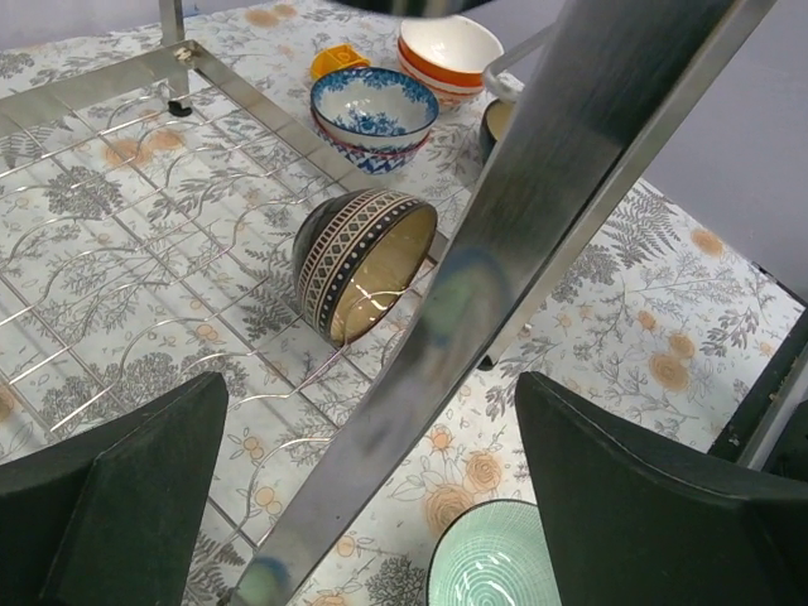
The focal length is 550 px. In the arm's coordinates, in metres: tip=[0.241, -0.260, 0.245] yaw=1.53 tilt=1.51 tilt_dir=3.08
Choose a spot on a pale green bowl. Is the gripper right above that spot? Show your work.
Pale green bowl: at (491, 571)
Going straight down, the gripper lands at: (373, 377)
Gap right in the image ≈ 0.122 m
Gap up in the image ≈ -0.006 m
Image right, in the arm's axes = (cos(yaw), sin(yaw)) = (cos(1.53), sin(1.53)) = (0.041, 0.999)
Image up, in the arm's axes = (-sin(yaw), cos(yaw)) = (-0.999, 0.041)
Move = gap right * image right + gap up * image up = 0.122 * (0.041, 0.999) + (-0.006) * (-0.999, 0.041) = (0.011, 0.122) m
New position = tip + move = (0.241, -0.260) + (0.011, 0.122) = (0.252, -0.138) m
Length of the move = sqrt(0.011^2 + 0.122^2) = 0.122 m
Lined up (within 0.02 m)? 0.122 >= 0.02, so no
